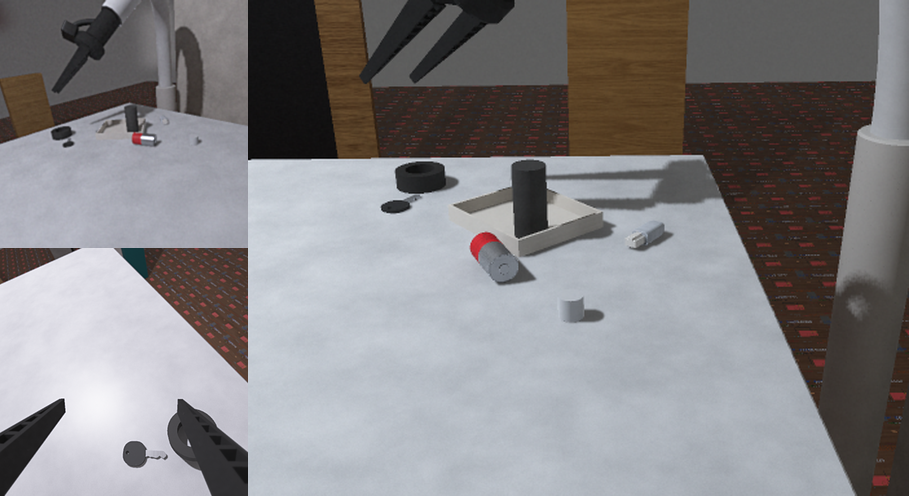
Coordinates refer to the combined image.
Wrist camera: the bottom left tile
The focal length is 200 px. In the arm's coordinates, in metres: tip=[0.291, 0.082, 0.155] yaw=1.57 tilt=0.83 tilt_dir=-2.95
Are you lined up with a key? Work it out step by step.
Key: at (139, 453)
Spot straight below the gripper: (149, 449)
Gap right in the picture ≈ -0.012 m
Gap up in the picture ≈ -0.006 m
Picture right, in the arm's axes = (cos(yaw), sin(yaw)) = (cos(1.57), sin(1.57)) = (0.001, 1.000)
Picture up, in the arm's axes = (-sin(yaw), cos(yaw)) = (-1.000, 0.001)
Move = gap right × picture right + gap up × picture up = -0.012 × (0.001, 1.000) + (-0.006) × (-1.000, 0.001) = (0.006, -0.012) m
New position = tip + move = (0.291, 0.082) + (0.006, -0.012) = (0.297, 0.070) m
Length of the move = √(0.006² + (-0.012)²) = 0.013 m
Lined up (within 0.02 m)? 0.013 < 0.02, so yes
